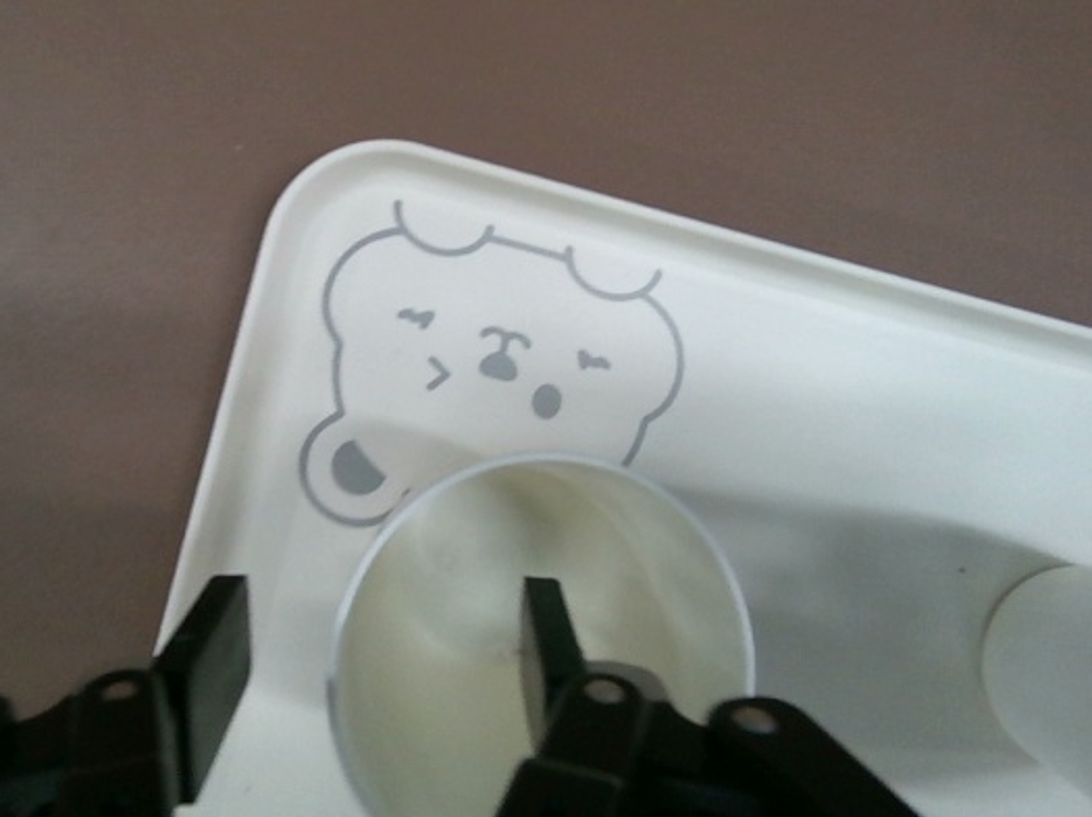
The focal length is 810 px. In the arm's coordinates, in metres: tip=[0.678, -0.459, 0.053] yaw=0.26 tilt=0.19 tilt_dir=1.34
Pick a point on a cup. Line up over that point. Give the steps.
Cup: pixel (429, 718)
Spot straight below the gripper: (380, 612)
Error right in the picture ≈ 0.011 m
Error up in the picture ≈ -0.021 m
Picture right, in the arm's axes = (cos(yaw), sin(yaw)) = (cos(0.26), sin(0.26)) = (0.966, 0.257)
Picture up, in the arm's axes = (-sin(yaw), cos(yaw)) = (-0.257, 0.966)
Move = error right × picture right + error up × picture up = 0.011 × (0.966, 0.257) + (-0.021) × (-0.257, 0.966) = (0.016, -0.017) m
Target = tip + move = (0.678, -0.459) + (0.016, -0.017) = (0.694, -0.476) m
Distance to move = √(0.016² + (-0.017)²) = 0.023 m
Lined up before the move (within 0.02 m)? 0.023 ≥ 0.02, so no
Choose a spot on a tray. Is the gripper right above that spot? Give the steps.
Tray: pixel (876, 435)
Spot straight below the gripper: (380, 612)
Error right in the picture ≈ 0.146 m
Error up in the picture ≈ 0.037 m
Picture right, in the arm's axes = (cos(yaw), sin(yaw)) = (cos(0.26), sin(0.26)) = (0.966, 0.257)
Picture up, in the arm's axes = (-sin(yaw), cos(yaw)) = (-0.257, 0.966)
Move = error right × picture right + error up × picture up = 0.146 × (0.966, 0.257) + 0.037 × (-0.257, 0.966) = (0.132, 0.073) m
Target = tip + move = (0.678, -0.459) + (0.132, 0.073) = (0.810, -0.386) m
Distance to move = √(0.132² + 0.073²) = 0.151 m
Lined up (within 0.02 m)? 0.151 ≥ 0.02, so no
